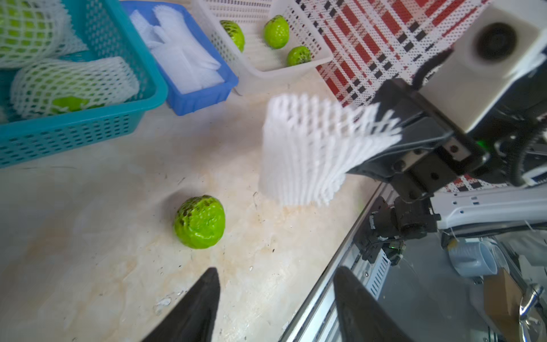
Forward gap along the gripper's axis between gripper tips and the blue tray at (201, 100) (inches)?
around 12.3 in
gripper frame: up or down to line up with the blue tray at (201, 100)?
up
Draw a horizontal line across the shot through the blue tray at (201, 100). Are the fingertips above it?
no
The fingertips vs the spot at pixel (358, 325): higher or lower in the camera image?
higher
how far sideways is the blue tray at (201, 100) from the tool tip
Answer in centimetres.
14.0 cm to the left
